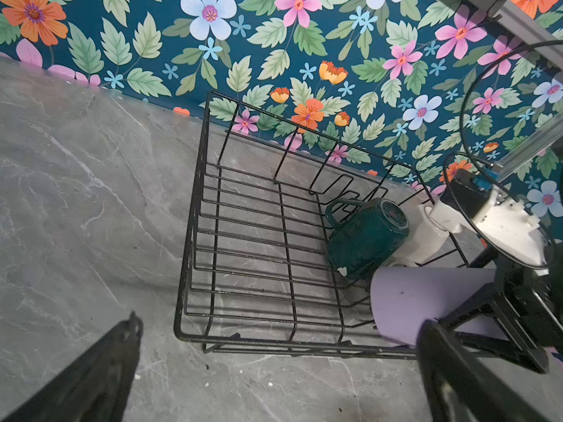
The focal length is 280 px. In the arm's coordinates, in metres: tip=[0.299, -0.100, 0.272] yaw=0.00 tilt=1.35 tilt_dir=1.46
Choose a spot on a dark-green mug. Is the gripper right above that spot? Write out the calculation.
Dark-green mug: pixel (364, 240)
Going straight down, the gripper lands: below the picture
Error right in the picture ~ 0.211 m
Error up in the picture ~ 0.208 m
Picture right, in the arm's axes = (cos(yaw), sin(yaw)) = (cos(0.00), sin(0.00)) = (1.000, 0.000)
Picture up, in the arm's axes = (-sin(yaw), cos(yaw)) = (0.000, 1.000)
Move = error right * picture right + error up * picture up = 0.211 * (1.000, 0.000) + 0.208 * (0.000, 1.000) = (0.211, 0.208) m
New position = tip + move = (0.299, -0.100) + (0.211, 0.208) = (0.510, 0.108) m
Distance to move = sqrt(0.211**2 + 0.208**2) = 0.296 m
Lined up (within 0.02 m)? 0.296 >= 0.02, so no
